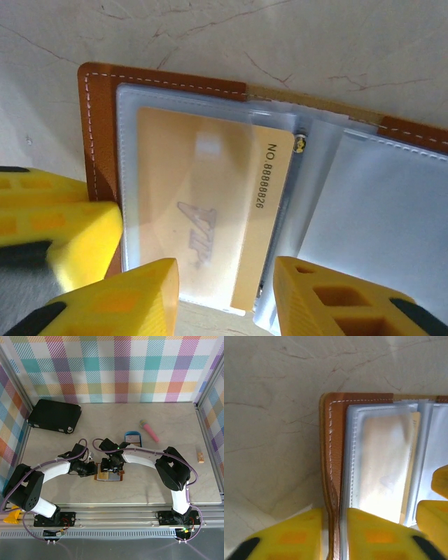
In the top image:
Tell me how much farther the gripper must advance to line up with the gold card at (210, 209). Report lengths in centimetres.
1.9 centimetres.

